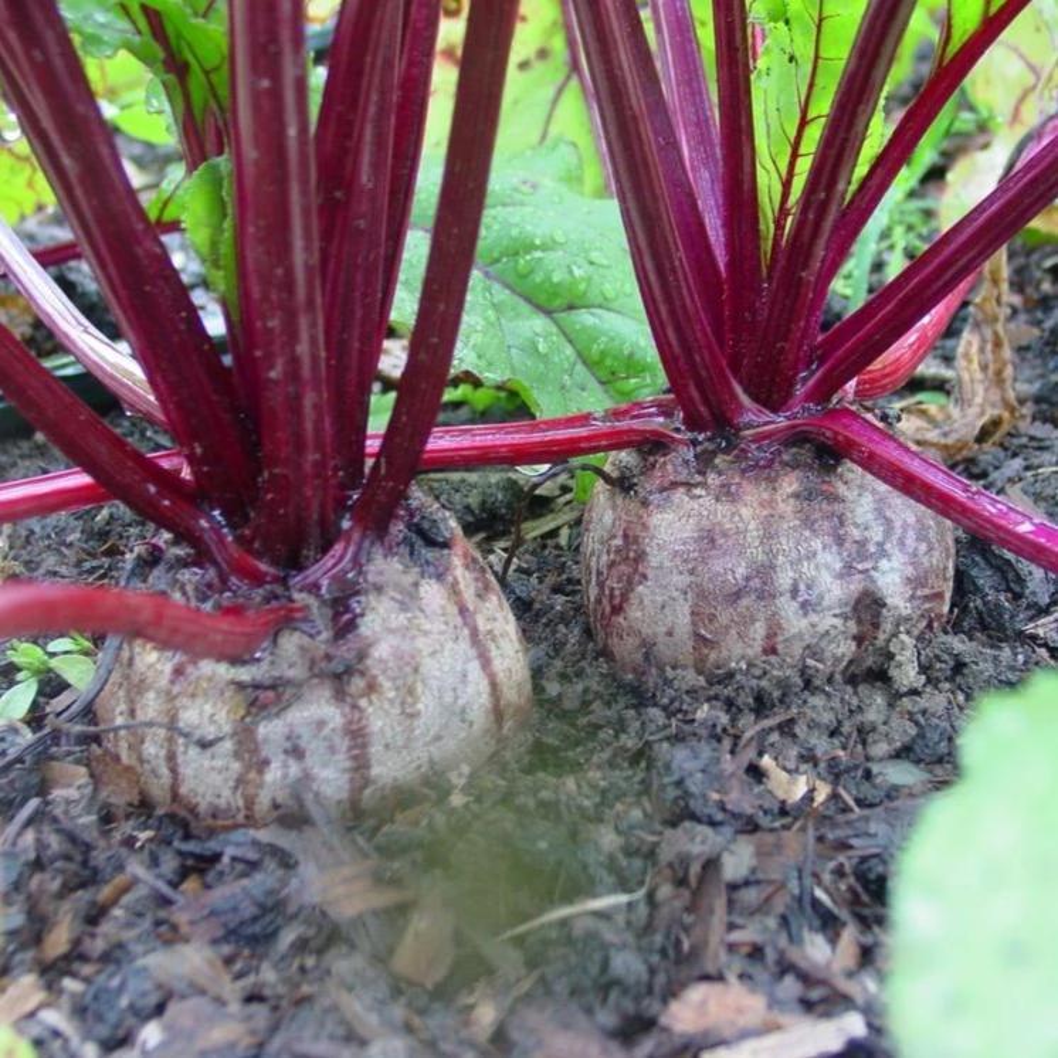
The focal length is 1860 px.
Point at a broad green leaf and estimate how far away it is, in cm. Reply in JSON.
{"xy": [543, 291], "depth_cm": 46.7}
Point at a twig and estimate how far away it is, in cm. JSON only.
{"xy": [135, 726], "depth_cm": 34.8}
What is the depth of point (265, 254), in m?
0.32
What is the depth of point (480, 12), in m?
0.31
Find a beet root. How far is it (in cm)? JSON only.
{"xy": [331, 697], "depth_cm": 34.3}
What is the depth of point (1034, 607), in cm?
40.2
